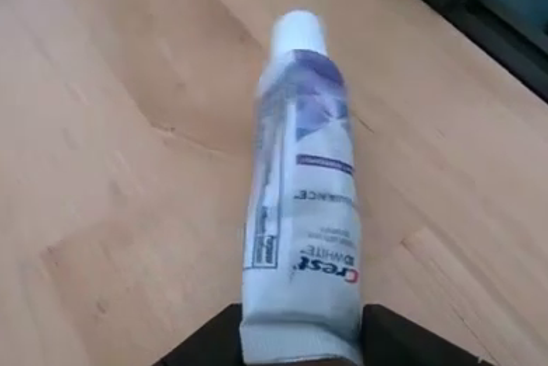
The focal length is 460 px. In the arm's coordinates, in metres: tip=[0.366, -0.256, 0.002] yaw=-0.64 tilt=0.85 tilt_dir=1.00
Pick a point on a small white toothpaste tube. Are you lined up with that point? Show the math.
Small white toothpaste tube: pixel (304, 230)
Where the gripper would land if lowered vertically: (307, 329)
Error right in the image ≈ 0.000 m
Error up in the image ≈ 0.015 m
Image right, in the arm's axes = (cos(yaw), sin(yaw)) = (cos(-0.64), sin(-0.64)) = (0.802, -0.597)
Image up, in the arm's axes = (-sin(yaw), cos(yaw)) = (0.597, 0.802)
Move = error right × image right + error up × image up = 0.000 × (0.802, -0.597) + 0.015 × (0.597, 0.802) = (0.009, 0.012) m
Target = tip + move = (0.366, -0.256) + (0.009, 0.012) = (0.375, -0.244) m
Distance to move = √(0.009² + 0.012²) = 0.015 m
Lined up (within 0.02 m)? 0.015 < 0.02, so yes
